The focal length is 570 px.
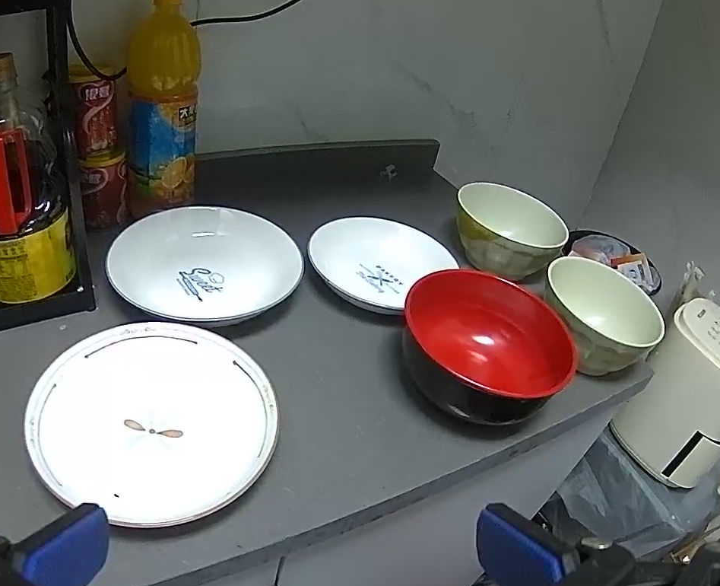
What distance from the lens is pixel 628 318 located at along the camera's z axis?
62.2cm

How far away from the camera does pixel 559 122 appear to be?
105.8cm

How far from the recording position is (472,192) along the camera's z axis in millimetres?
732

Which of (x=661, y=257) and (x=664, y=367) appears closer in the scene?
(x=664, y=367)

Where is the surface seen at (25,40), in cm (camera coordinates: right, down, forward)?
(-34.5, -28.8, 49.3)

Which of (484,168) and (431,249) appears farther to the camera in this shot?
(484,168)

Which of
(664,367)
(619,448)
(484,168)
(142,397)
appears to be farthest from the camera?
(484,168)

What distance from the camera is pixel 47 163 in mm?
438

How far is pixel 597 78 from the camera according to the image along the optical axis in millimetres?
1031

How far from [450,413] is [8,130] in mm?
460

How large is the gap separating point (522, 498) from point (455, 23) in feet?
2.240

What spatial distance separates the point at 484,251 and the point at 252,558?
0.445 m

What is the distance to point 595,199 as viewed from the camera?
1.265 metres

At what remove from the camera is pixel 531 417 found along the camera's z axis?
1.729ft

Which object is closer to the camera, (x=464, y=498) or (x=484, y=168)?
(x=464, y=498)

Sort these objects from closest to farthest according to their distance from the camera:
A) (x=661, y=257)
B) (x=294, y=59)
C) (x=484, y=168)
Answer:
(x=294, y=59)
(x=484, y=168)
(x=661, y=257)

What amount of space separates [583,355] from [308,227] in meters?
0.359

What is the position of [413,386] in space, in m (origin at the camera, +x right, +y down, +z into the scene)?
(0.050, 0.086, 0.524)

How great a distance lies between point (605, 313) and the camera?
0.641 meters

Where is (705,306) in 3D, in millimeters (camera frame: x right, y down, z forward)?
(573, 1, 816)

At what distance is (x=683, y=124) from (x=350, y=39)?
0.758 metres

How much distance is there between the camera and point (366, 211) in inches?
30.03

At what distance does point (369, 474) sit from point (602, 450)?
0.597 meters
